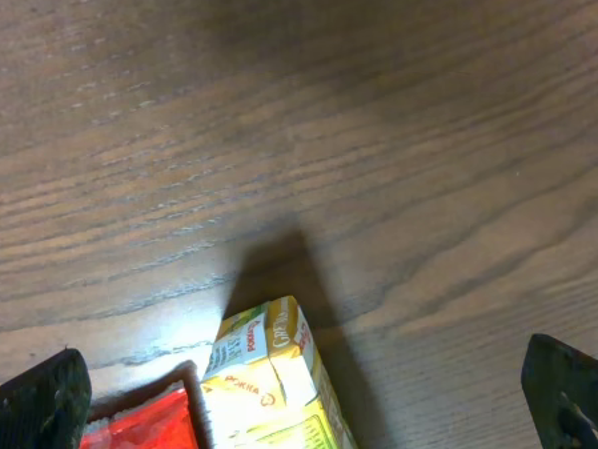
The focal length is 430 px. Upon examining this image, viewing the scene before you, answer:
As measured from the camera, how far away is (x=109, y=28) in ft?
0.596

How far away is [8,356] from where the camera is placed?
20.1cm

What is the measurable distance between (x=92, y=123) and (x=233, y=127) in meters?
0.062

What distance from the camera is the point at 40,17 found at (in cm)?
18.0

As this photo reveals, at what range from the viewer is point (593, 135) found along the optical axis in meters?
0.198

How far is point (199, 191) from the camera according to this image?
7.63 inches

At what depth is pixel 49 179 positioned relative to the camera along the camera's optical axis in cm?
19.0

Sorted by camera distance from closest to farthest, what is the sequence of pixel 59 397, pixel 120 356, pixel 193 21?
pixel 59 397 → pixel 193 21 → pixel 120 356

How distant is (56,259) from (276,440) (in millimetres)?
127

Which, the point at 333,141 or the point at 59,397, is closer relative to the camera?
the point at 59,397

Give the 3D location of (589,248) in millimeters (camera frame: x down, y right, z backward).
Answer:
(11, 139, -206)

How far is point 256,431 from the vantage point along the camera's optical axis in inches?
5.96

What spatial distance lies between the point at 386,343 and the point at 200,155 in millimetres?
124

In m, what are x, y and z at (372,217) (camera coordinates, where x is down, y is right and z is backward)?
(-0.003, 0.034, -0.199)

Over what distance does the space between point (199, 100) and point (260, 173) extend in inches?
1.63

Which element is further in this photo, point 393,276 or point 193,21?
point 393,276

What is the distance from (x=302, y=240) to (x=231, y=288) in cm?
4.0

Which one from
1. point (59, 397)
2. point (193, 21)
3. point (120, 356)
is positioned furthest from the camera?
point (120, 356)

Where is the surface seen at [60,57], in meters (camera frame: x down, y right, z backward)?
(-0.071, -0.102, -0.182)

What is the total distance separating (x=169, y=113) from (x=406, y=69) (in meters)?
0.106

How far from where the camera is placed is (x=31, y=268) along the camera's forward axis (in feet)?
0.641

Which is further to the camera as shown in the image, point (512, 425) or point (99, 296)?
point (512, 425)

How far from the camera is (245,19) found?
0.184m
